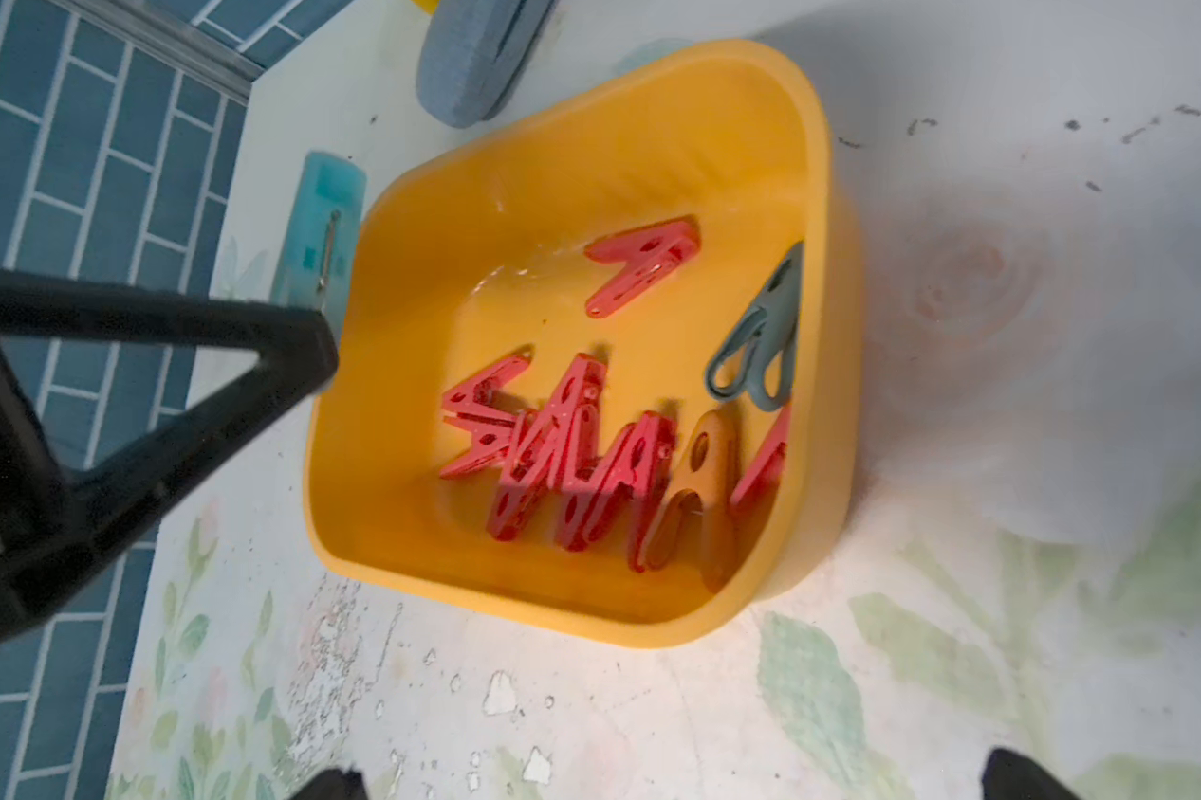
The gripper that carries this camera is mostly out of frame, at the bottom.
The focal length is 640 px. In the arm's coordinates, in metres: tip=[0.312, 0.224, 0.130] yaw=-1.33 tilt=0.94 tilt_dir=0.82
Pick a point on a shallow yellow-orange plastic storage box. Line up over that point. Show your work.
Shallow yellow-orange plastic storage box: at (701, 136)
Going straight down, the gripper lands at: (905, 707)
Gap right in the picture ≈ -0.041 m
Gap up in the picture ≈ 0.175 m
Picture right, in the arm's axes = (cos(yaw), sin(yaw)) = (cos(-1.33), sin(-1.33)) = (0.238, -0.971)
Picture up, in the arm's axes = (-sin(yaw), cos(yaw)) = (0.971, 0.238)
Move = gap right * picture right + gap up * picture up = -0.041 * (0.238, -0.971) + 0.175 * (0.971, 0.238) = (0.160, 0.081) m
New position = tip + move = (0.312, 0.224) + (0.160, 0.081) = (0.472, 0.305) m
Length of the move = sqrt(0.160^2 + 0.081^2) = 0.179 m
Lined up before the move (within 0.02 m)? 0.179 >= 0.02, so no
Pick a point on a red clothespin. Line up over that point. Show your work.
Red clothespin: at (651, 250)
Going straight down, the gripper lands at: (905, 707)
Gap right in the picture ≈ -0.083 m
Gap up in the picture ≈ 0.158 m
Picture right, in the arm's axes = (cos(yaw), sin(yaw)) = (cos(-1.33), sin(-1.33)) = (0.238, -0.971)
Picture up, in the arm's axes = (-sin(yaw), cos(yaw)) = (0.971, 0.238)
Move = gap right * picture right + gap up * picture up = -0.083 * (0.238, -0.971) + 0.158 * (0.971, 0.238) = (0.134, 0.118) m
New position = tip + move = (0.312, 0.224) + (0.134, 0.118) = (0.446, 0.342) m
Length of the move = sqrt(0.134^2 + 0.118^2) = 0.179 m
Lined up before the move (within 0.02 m)? 0.179 >= 0.02, so no
